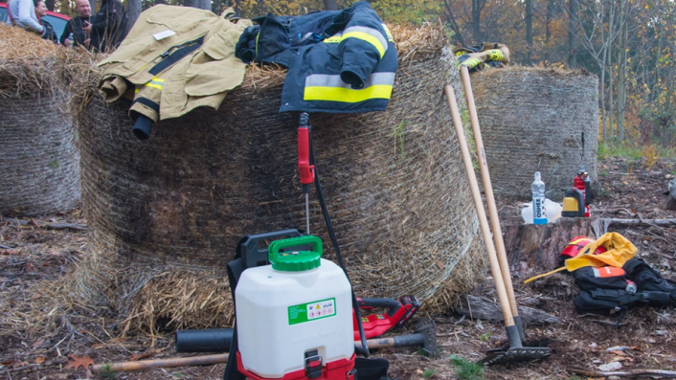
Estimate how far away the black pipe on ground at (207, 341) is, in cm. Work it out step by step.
Edge pixels: (175, 341), (232, 339)
Actual span ≈ 32.5 cm
Apparent span = sqrt((232 - 175)^2 + (341 - 339)^2) = 57 px
Focal length ≈ 620 px
Depth = focal length * actual span / apparent span = 620 * 32.5 / 57 = 353.5 cm
